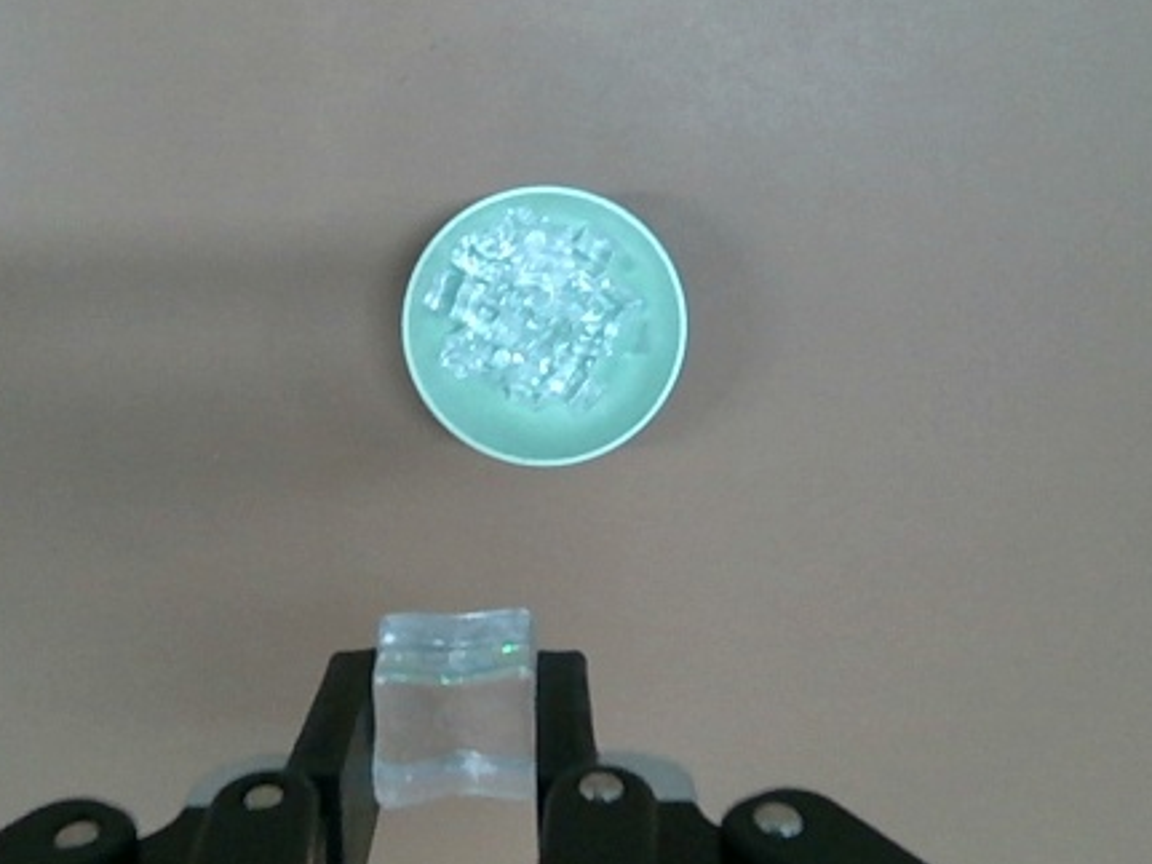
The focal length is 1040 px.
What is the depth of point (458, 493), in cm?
56.4
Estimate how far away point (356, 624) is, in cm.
57.9
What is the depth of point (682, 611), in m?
0.57
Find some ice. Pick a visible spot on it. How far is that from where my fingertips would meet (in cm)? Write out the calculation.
Where the fingertips would meet: pixel (456, 707), depth ~ 16.4 cm
Ice: pixel (455, 675), depth ~ 14.9 cm
Forward = object depth - fingertip depth = 14.9 - 16.4 = -1.5 cm
Right of the fingertips ~ 0.1 cm
Down from the fingertips ~ -1.0 cm
Total distance = sqrt(forward**2 + right**2 + down**2) = sqrt((-1.5)**2 + 0.1**2 + (-1.0)**2) = 1.8 cm
